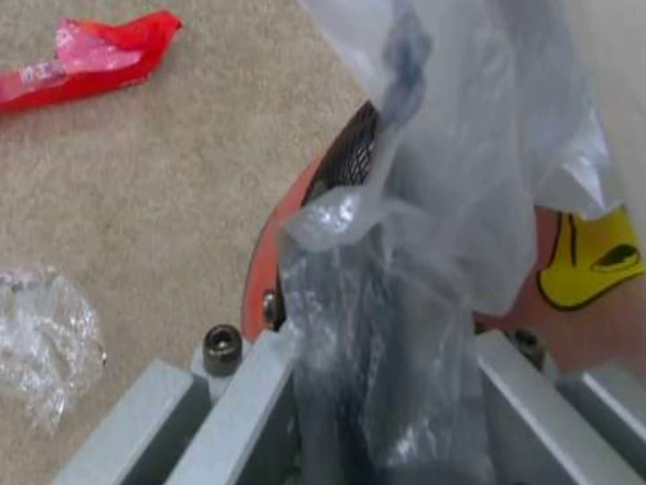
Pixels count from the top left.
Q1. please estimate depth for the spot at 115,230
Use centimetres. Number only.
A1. 42.5

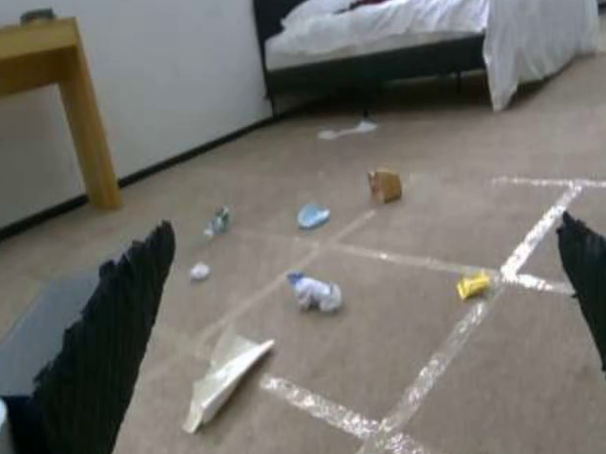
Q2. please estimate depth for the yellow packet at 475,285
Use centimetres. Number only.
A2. 112.5

